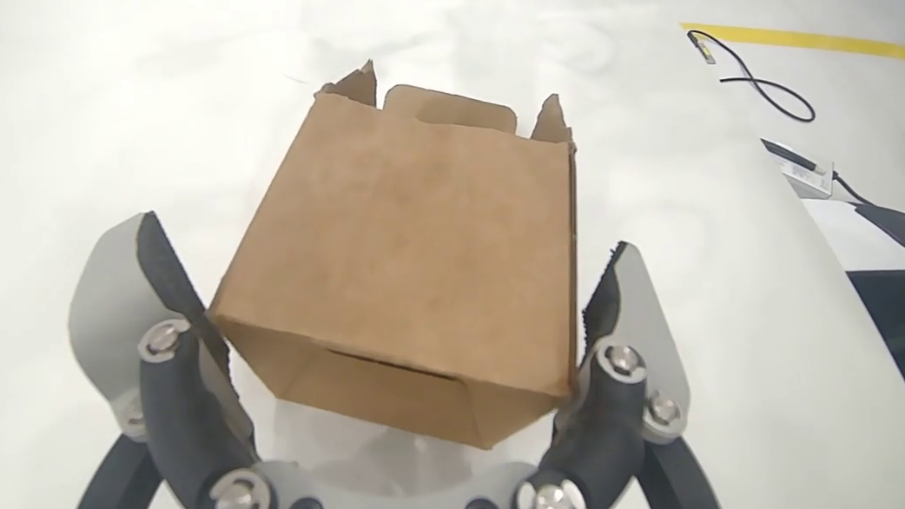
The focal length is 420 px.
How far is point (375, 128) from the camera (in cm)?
13.1
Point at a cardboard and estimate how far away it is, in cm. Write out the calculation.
Location: (399, 280)
Opposite edges: (257, 211), (573, 284)
Apparent size = √((573 - 257)² + (284 - 211)²) = 324 px
Real size ≈ 8.7 cm
Depth = focal length × real size / apparent size = 420 × 8.7 / 324 = 11.3 cm
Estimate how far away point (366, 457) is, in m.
0.143
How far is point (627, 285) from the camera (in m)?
0.100
